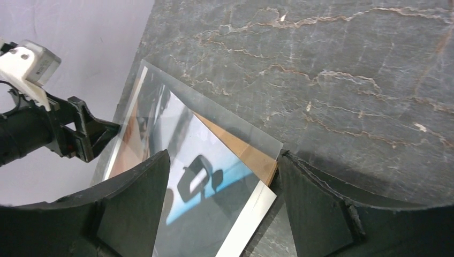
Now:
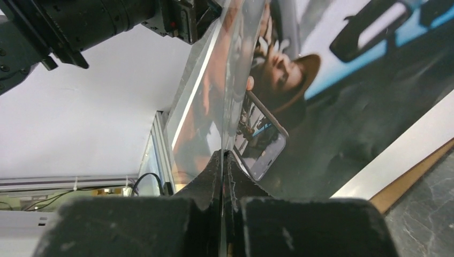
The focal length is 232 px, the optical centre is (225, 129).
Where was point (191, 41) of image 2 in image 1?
[87, 160]
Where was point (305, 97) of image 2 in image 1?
[166, 223]
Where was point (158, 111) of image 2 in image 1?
hidden
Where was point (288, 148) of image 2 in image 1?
out of view
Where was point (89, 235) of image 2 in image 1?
on the gripper
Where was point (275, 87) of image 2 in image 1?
hidden
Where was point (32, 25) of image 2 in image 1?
moved
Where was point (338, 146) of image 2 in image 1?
out of view
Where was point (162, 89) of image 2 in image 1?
[76, 185]
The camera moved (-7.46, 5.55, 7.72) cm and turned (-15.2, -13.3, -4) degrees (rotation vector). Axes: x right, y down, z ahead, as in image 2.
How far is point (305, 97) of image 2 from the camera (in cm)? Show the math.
Match in image 1: (166, 223)
Lens distortion: small
With the camera's turn undone = (166, 223) rotated by (15.2, 13.3, 4) degrees = (220, 153)
Shift in x = 220 - 305 = -85 px
Pixels from centre = 220 - 225 = -5 px
Depth = (focal length * move right - pixels from centre * move ahead) / shift = (232 * (-7.46) - (-5) * 7.72) / (-85) = (-1730.72 - (-38.6)) / (-85) = -1692.12 / (-85) = 19.9 cm
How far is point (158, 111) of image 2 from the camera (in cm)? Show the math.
Match in image 1: hidden, so can't triangulate
Depth by eye ≈ 62.6 cm
